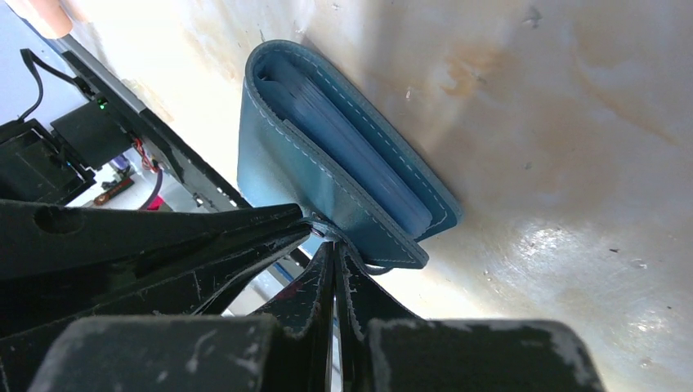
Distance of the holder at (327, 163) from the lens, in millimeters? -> 103 millimeters.
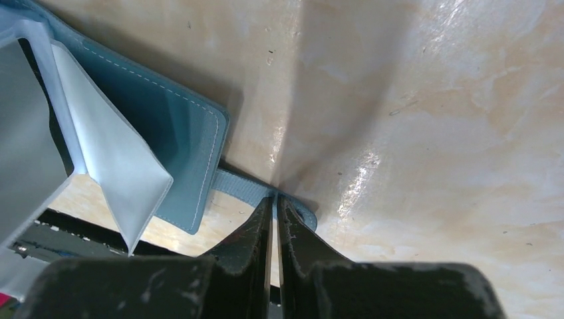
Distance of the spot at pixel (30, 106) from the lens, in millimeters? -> 123 millimeters.
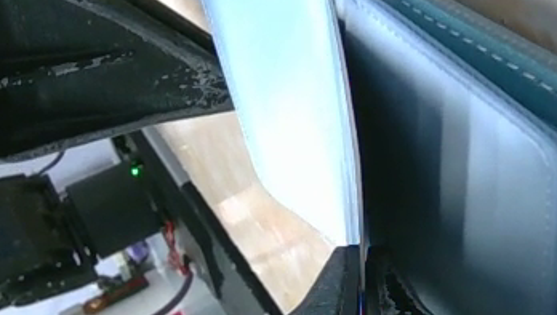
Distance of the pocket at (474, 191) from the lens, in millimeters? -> 112 millimeters.
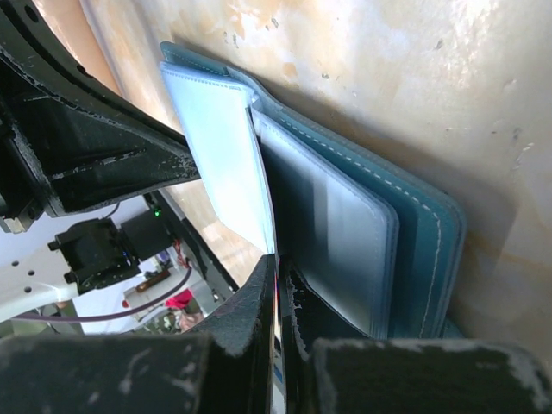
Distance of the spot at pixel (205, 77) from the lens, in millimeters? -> 150 millimeters.
